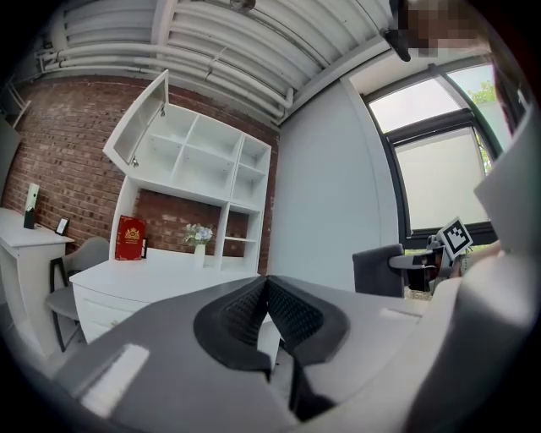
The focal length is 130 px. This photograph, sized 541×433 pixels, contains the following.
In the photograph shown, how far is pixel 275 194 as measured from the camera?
151.8 cm

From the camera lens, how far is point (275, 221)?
1.422 m

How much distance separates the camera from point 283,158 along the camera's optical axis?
154.5 centimetres

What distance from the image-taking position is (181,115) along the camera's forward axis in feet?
2.488

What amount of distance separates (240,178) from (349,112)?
3.979 ft

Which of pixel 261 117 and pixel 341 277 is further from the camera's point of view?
pixel 261 117

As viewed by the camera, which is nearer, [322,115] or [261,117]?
[322,115]

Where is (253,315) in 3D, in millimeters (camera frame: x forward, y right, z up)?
(82, -11, -77)

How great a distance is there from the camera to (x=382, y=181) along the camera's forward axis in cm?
61.6

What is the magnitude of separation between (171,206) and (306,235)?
1.151 metres

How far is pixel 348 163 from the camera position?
32.79 inches

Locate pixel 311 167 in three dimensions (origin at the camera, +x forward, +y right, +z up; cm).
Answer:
(113.9, 41.5, 44.8)

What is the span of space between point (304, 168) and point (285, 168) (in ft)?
1.047

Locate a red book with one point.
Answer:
[130,239]

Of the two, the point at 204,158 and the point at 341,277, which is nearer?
the point at 341,277

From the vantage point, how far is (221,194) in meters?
1.089

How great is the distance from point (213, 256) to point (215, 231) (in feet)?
0.746

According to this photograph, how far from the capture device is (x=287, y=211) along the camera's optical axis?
1.282m
